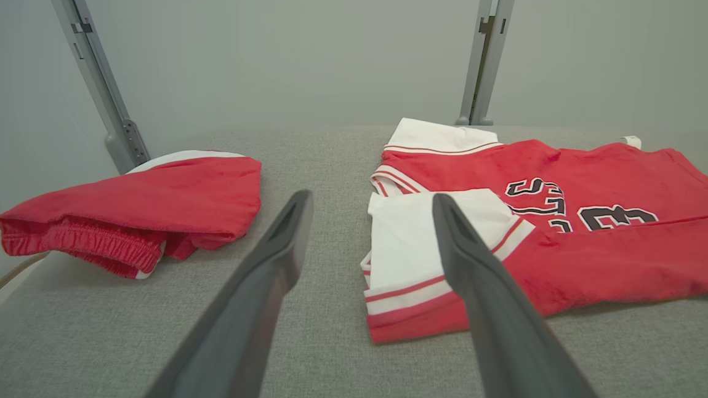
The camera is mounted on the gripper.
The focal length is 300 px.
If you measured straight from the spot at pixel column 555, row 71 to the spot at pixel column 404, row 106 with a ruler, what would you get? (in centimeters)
42
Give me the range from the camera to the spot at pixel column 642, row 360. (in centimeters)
20
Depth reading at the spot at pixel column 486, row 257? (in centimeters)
8
